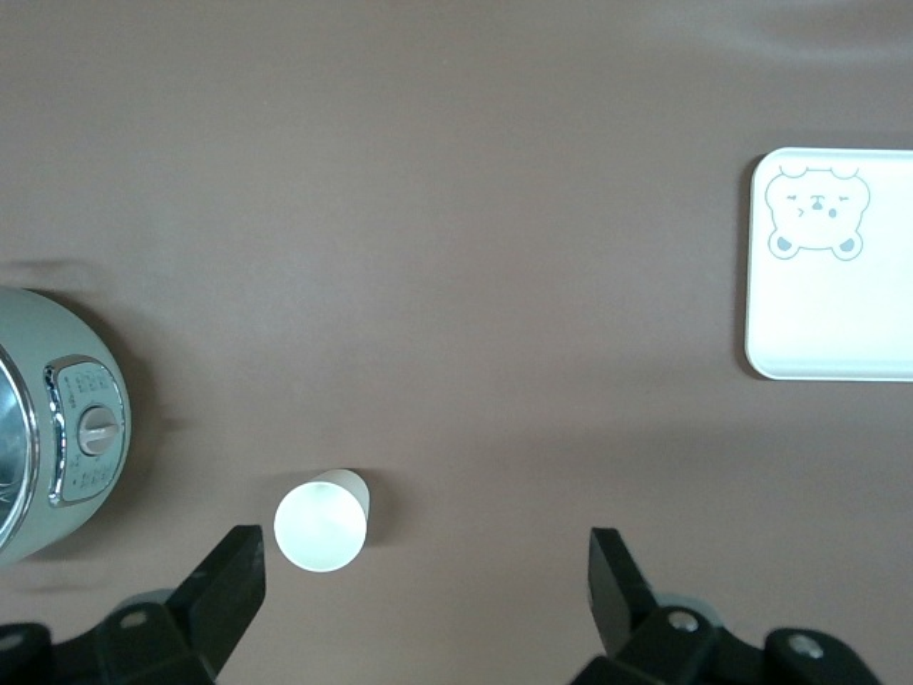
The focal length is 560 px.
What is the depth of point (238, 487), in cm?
54.2
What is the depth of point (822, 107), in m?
0.53
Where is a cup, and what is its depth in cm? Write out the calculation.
Location: (321, 517)
Endpoints: (321, 474), (321, 571)
Span in the image = 571 - 474 = 97 px
Physical span ≈ 7.9 cm
Distance = focal length · physical span / span in the image = 560 · 7.9 / 97 = 45.6 cm
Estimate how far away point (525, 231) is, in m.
0.53
